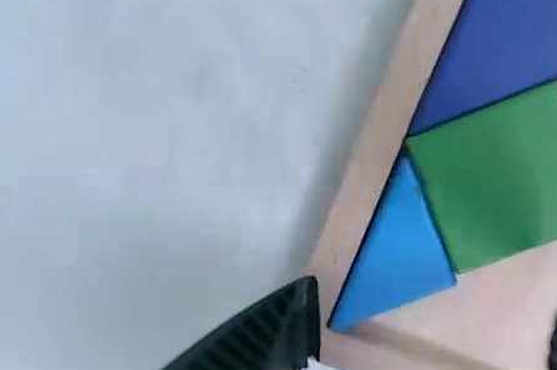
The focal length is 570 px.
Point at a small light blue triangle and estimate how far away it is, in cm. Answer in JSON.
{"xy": [398, 244], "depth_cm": 15.4}
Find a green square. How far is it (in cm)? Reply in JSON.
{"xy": [504, 175], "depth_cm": 14.6}
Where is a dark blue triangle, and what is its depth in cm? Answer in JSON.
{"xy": [555, 19], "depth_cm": 14.0}
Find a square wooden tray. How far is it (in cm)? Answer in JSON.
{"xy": [401, 74], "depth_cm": 14.6}
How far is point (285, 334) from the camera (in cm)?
11.2
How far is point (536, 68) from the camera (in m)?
0.142
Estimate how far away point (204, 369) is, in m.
0.097
